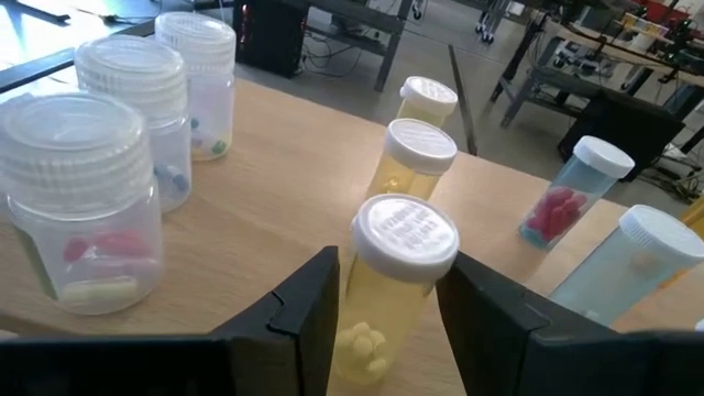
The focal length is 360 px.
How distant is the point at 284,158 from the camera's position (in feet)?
0.67

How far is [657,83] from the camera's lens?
3.40m

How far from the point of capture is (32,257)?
98 mm

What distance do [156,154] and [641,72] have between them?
14.265 ft

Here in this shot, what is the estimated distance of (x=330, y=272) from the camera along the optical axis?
0.09 meters

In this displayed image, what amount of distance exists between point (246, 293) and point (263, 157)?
0.09 m

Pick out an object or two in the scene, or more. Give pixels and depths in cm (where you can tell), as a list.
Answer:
- yellow medicine bottle (391,288): 8.1 cm
- clear bottles (105,187)

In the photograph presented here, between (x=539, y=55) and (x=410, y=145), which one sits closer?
(x=410, y=145)

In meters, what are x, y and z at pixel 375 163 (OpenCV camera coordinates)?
(0.011, -0.022, 0.228)

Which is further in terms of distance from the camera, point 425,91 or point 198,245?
point 425,91

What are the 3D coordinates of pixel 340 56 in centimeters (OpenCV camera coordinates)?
(-16.6, -126.9, 318.6)

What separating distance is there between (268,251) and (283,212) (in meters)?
0.03

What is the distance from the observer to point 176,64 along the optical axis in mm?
124

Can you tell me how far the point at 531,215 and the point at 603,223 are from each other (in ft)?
0.26

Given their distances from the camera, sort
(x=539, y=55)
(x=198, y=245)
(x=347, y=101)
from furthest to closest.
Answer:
1. (x=539, y=55)
2. (x=347, y=101)
3. (x=198, y=245)

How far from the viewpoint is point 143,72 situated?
0.11m

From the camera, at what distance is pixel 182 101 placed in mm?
129

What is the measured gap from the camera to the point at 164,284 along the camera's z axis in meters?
0.13
